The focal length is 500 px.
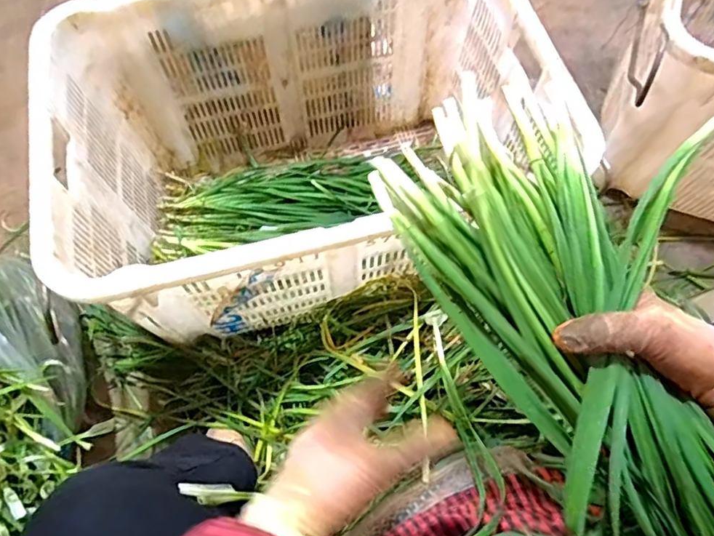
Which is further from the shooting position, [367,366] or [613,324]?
[367,366]

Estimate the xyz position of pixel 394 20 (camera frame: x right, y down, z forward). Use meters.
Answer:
(0.065, -0.427, 0.896)

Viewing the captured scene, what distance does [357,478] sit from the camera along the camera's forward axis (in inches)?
12.50

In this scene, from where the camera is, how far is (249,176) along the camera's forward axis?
1.017 m

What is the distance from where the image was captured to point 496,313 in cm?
33.8

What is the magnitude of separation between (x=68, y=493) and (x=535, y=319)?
15.77 inches

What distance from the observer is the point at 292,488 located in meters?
0.317

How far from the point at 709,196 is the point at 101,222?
3.560 ft

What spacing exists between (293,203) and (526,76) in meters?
0.450

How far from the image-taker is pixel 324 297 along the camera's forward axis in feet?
2.490

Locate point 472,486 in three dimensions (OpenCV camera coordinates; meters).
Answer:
(0.122, 0.231, 0.515)

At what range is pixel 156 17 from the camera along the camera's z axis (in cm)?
77.4

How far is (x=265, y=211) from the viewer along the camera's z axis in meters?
0.938

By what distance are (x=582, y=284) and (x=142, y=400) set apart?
2.465 ft

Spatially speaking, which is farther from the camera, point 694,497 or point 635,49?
point 635,49

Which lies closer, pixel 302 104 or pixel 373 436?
pixel 373 436

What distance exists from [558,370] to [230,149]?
2.852 ft

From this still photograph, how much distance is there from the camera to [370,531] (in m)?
0.515

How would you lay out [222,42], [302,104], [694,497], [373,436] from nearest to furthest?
[694,497] < [373,436] < [222,42] < [302,104]

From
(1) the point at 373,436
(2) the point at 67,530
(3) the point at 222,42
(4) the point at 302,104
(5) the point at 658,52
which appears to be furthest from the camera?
(4) the point at 302,104

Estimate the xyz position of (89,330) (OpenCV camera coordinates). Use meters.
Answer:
(-0.475, 0.114, 0.880)

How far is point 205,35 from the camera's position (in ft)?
2.712

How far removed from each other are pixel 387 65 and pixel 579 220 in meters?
0.744
